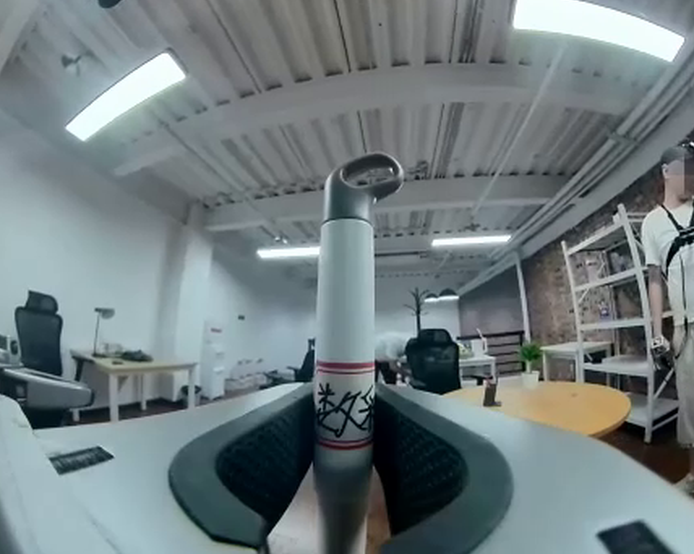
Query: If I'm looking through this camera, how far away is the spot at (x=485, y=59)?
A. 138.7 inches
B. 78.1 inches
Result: B
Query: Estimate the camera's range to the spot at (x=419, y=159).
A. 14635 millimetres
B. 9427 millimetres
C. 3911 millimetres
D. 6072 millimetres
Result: C
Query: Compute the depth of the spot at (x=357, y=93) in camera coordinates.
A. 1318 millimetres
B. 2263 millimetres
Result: B
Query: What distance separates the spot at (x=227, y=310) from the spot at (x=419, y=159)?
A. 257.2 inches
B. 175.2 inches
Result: A
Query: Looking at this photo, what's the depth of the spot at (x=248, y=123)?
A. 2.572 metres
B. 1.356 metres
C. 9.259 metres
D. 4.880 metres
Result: A
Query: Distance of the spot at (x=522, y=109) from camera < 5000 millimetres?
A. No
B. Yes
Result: B
